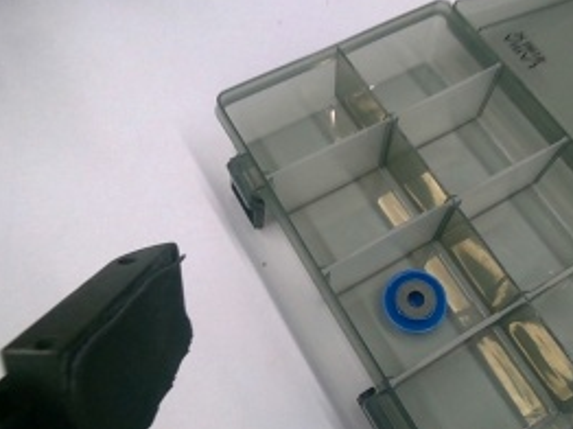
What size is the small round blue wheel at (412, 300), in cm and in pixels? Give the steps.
Physical size ≈ 2.8 cm
Endpoints: (383, 300), (445, 300)
Size in pixels = 445 - 383 = 62 px
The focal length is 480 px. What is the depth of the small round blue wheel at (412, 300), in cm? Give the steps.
Distance from the camera = focal length × physical size / size in pixels = 480 × 2.8 / 62 = 21.7 cm
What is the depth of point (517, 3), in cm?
27.5
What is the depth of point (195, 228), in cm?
23.5
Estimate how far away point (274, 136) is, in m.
0.26
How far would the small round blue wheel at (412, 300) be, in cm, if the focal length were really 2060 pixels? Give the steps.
Distance from the camera = focal length × physical size / size in pixels = 2060 × 2.8 / 62 = 93.0 cm
